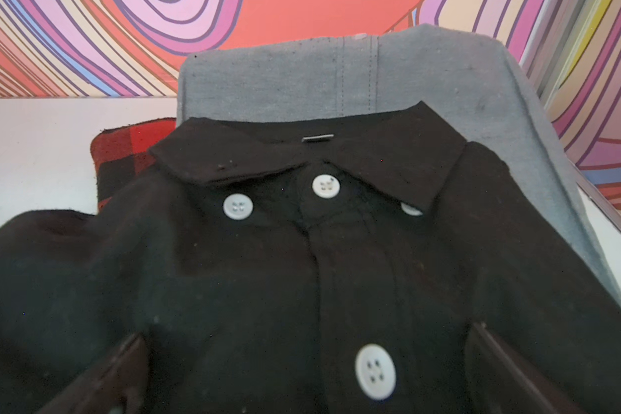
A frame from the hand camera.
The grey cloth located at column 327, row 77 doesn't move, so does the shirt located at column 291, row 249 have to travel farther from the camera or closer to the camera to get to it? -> farther
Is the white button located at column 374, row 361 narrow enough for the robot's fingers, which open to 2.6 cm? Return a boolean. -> true
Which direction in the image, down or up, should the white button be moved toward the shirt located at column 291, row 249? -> up
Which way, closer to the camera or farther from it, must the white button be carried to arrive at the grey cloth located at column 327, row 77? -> farther
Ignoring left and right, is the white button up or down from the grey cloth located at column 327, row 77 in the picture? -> down
